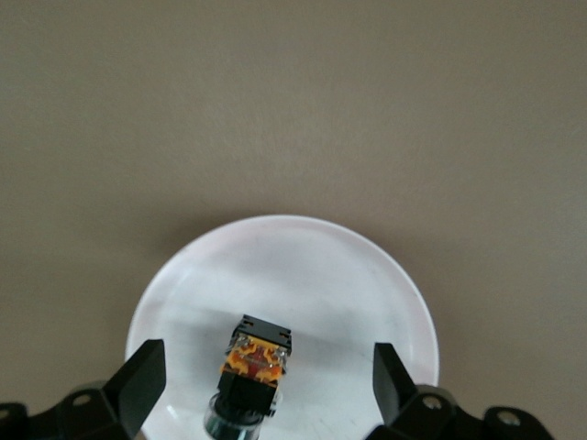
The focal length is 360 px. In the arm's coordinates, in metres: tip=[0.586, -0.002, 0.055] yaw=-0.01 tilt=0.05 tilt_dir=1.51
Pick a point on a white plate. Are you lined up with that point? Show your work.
White plate: pixel (304, 274)
Spot straight below the gripper: (277, 312)
Gap right in the image ≈ 0.017 m
Gap up in the image ≈ 0.024 m
Image right, in the arm's axes = (cos(yaw), sin(yaw)) = (cos(-0.01), sin(-0.01)) = (1.000, -0.010)
Image up, in the arm's axes = (-sin(yaw), cos(yaw)) = (0.010, 1.000)
Move = gap right × image right + gap up × image up = 0.017 × (1.000, -0.010) + 0.024 × (0.010, 1.000) = (0.017, 0.024) m
New position = tip + move = (0.586, -0.002) + (0.017, 0.024) = (0.603, 0.022) m
Length of the move = √(0.017² + 0.024²) = 0.029 m
Lined up (within 0.02 m)? 0.029 ≥ 0.02, so no
